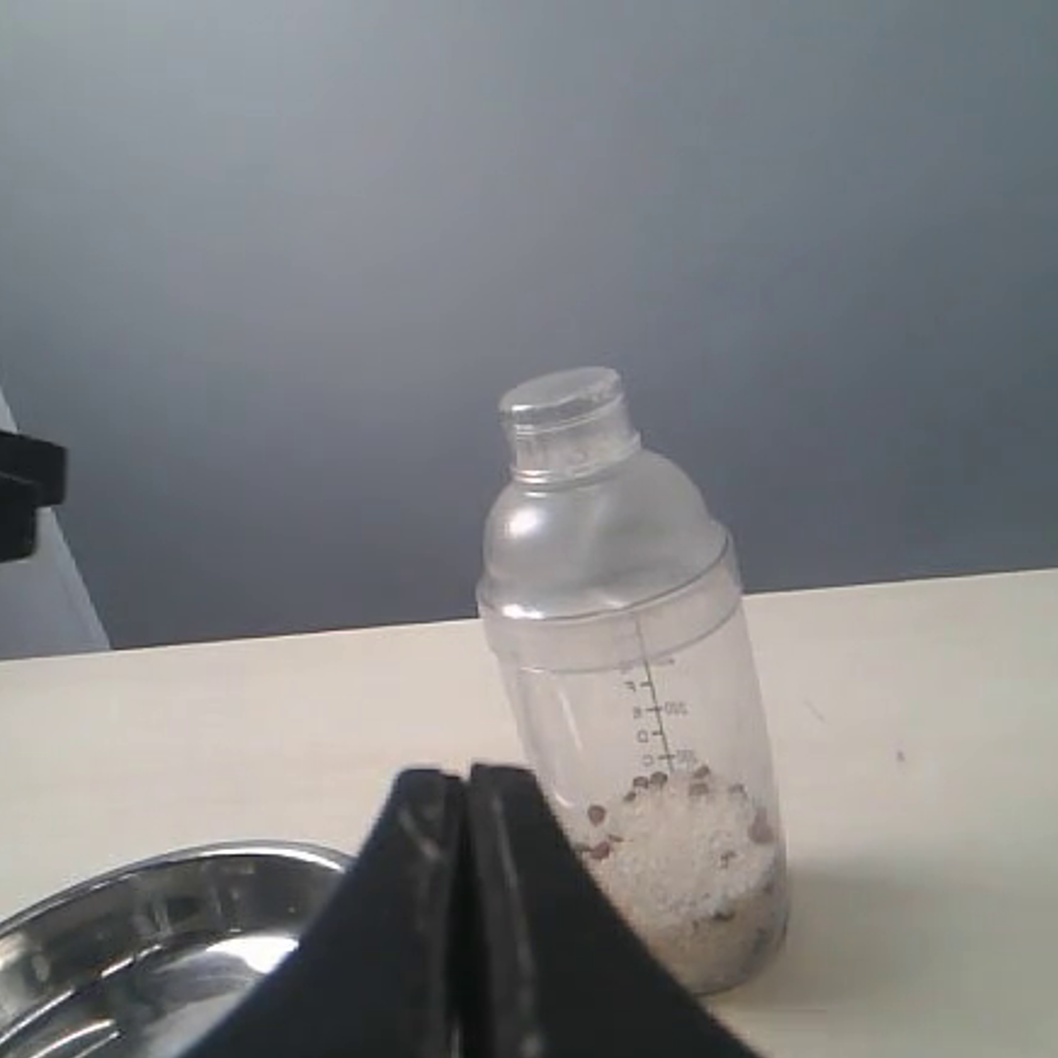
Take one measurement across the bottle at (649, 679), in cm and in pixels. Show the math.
Physical size ≈ 7.2 cm
Opposite edges: (513, 708), (750, 658)
Apparent size = √((750 - 513)² + (708 - 658)²) = 242 px
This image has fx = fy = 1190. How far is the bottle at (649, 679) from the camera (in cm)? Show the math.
Depth = focal length × physical size / apparent size = 1190 × 7.2 / 242 = 35.4 cm
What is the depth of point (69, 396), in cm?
97.4
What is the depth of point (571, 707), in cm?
34.0
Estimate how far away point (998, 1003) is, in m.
0.338
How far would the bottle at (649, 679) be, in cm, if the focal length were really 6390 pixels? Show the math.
Depth = focal length × physical size / apparent size = 6390 × 7.2 / 242 = 190.1 cm
